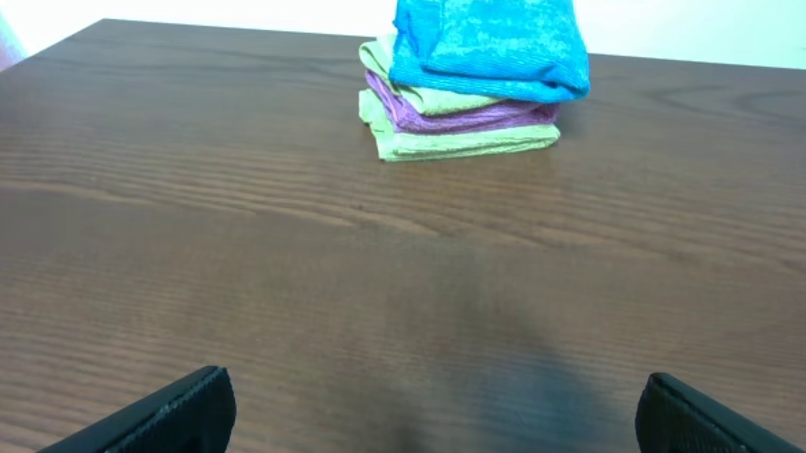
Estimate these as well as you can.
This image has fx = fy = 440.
Does the purple cloth at pixel (x=509, y=113) appear on the left or right relative to the tool tip? right
Work out how much the end effector should move sideways and vertically to point at the bright blue cloth at pixel (x=494, y=44). In inches, please. Use signs: + is right and up. (1.8, 2.2)
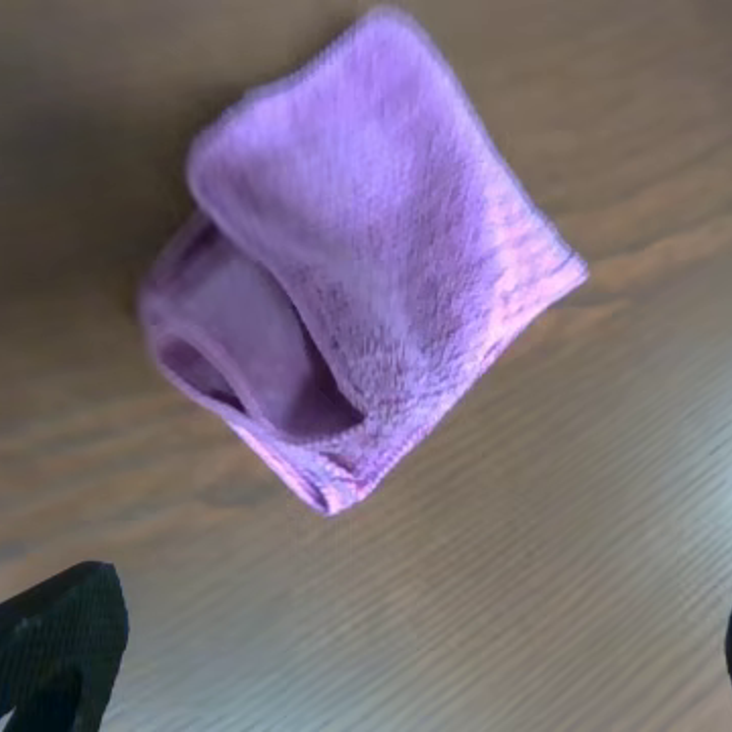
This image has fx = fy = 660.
Does the purple cloth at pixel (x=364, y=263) appear on the left or right relative to the tool tip? left
